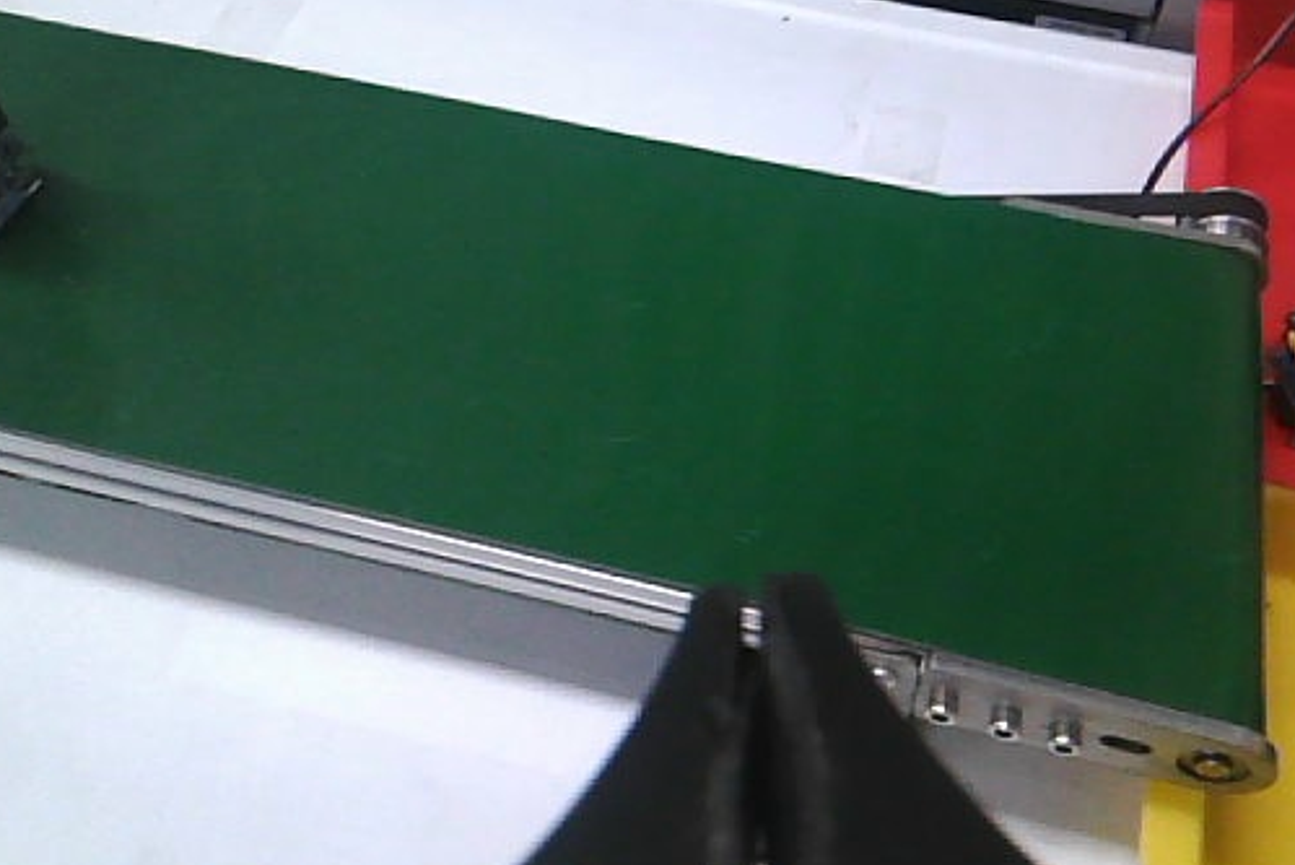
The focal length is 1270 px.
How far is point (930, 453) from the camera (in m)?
0.33
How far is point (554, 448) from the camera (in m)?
0.33
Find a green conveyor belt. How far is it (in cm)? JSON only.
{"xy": [655, 362], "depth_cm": 34.5}
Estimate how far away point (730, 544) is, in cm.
31.1
